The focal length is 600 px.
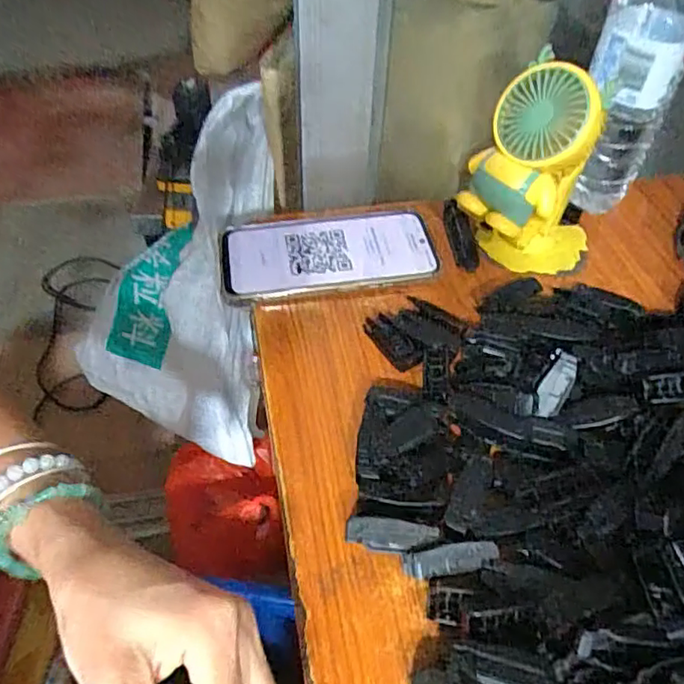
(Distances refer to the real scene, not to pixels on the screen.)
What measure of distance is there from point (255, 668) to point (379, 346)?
0.719 feet

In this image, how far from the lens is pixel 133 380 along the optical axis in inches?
32.83

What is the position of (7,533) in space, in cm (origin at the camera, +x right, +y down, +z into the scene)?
(-16.4, 9.4, 29.4)

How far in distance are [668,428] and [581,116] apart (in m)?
0.191

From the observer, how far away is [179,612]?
236mm

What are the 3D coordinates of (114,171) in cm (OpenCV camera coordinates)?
(-61.6, -46.4, 160.6)

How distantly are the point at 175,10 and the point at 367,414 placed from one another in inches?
80.76

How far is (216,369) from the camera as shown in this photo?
2.251 feet

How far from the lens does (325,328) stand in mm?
434

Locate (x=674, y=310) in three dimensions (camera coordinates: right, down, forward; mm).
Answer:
(247, -23, 444)

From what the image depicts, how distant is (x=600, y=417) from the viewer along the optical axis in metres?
0.360

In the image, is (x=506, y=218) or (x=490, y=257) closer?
(x=506, y=218)

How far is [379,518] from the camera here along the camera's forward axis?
0.318m

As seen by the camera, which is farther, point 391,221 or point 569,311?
point 391,221

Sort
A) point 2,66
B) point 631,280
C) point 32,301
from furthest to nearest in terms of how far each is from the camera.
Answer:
point 2,66 → point 32,301 → point 631,280

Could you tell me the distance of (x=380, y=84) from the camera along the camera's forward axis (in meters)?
0.587

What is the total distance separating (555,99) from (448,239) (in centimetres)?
14.5

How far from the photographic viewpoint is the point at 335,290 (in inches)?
17.55

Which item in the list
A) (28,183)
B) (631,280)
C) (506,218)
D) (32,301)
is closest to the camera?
(506,218)

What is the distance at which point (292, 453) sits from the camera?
362 millimetres

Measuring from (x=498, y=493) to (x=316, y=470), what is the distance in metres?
0.105

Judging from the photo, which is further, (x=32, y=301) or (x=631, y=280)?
(x=32, y=301)

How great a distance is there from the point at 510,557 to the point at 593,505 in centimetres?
5.3
